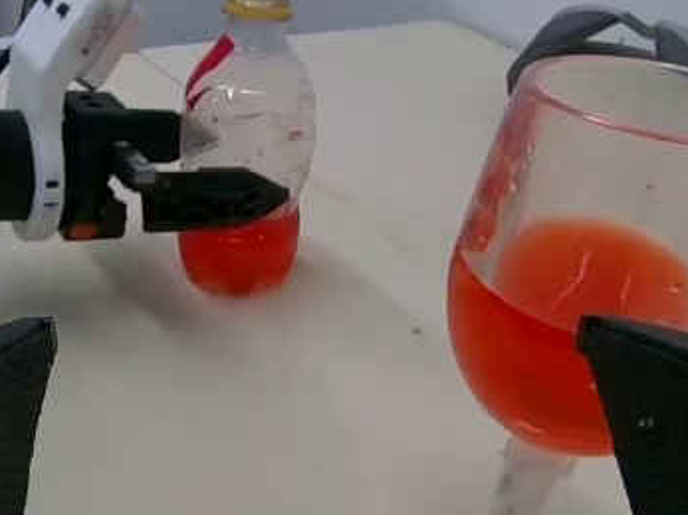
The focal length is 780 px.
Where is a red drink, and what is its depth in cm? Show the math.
Location: (234, 262)
Opposite edges: (186, 271), (296, 246)
Span in the image = √((296 − 186)² + (271 − 246)²) = 113 px
Physical span ≈ 6.0 cm
Distance from the camera = focal length × physical span ÷ span in the image = 780 × 6.0 ÷ 113 = 41.4 cm
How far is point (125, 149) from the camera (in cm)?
35.3
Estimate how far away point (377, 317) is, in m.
0.418
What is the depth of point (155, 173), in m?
0.342
